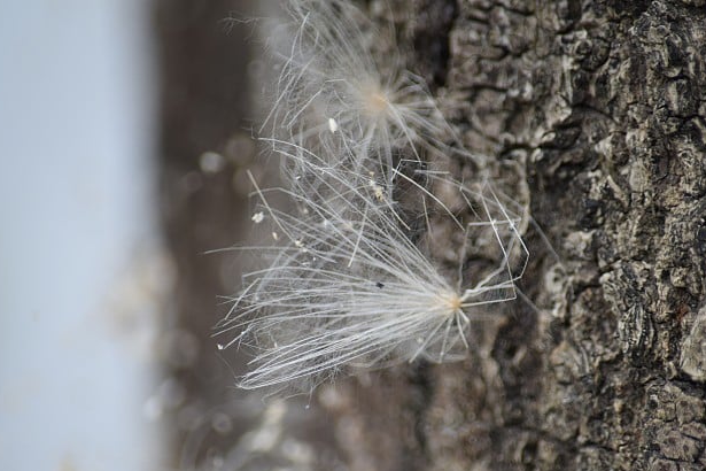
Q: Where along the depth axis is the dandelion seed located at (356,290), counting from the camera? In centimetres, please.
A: 10.1 cm
